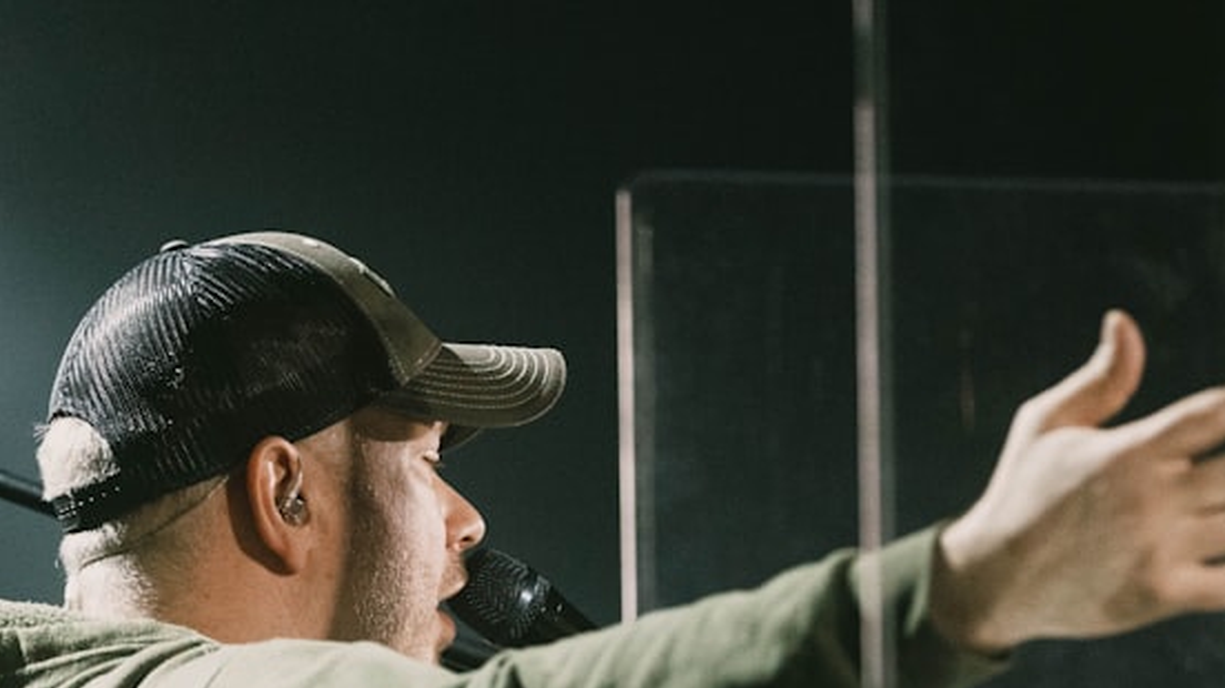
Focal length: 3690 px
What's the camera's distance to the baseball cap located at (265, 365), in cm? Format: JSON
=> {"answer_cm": 188}
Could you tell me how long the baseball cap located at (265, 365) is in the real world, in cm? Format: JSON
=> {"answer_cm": 26}
